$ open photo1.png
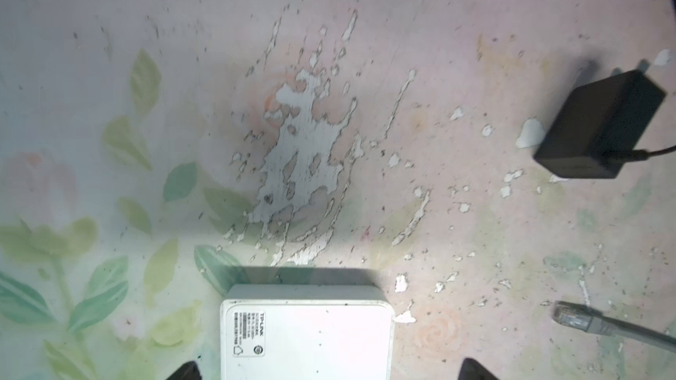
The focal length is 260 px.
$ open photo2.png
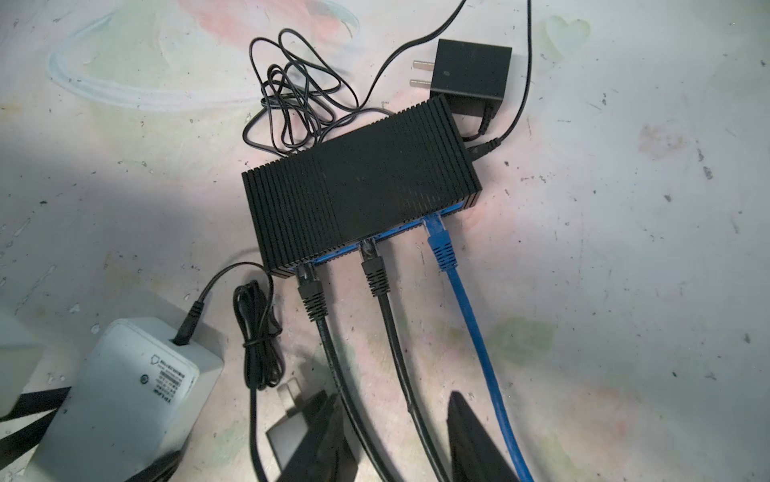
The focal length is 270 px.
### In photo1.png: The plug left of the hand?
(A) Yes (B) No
B

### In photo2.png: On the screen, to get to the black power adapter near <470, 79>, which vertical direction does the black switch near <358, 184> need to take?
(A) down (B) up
B

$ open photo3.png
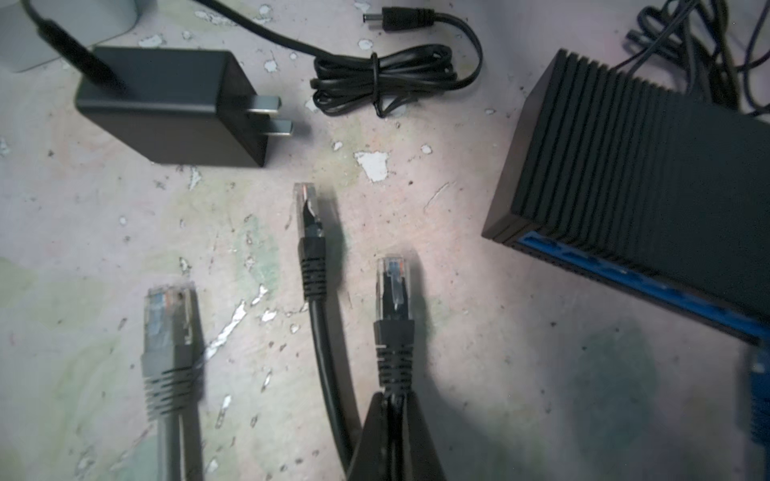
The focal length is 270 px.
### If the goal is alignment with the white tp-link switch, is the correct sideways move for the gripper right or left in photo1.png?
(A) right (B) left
B

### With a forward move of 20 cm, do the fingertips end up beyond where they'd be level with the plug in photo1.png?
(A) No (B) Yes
B

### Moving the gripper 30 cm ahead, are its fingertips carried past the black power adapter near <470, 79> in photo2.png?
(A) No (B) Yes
B

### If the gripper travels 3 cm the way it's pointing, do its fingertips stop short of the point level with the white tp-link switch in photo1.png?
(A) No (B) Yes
B

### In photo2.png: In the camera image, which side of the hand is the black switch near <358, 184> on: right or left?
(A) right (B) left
B

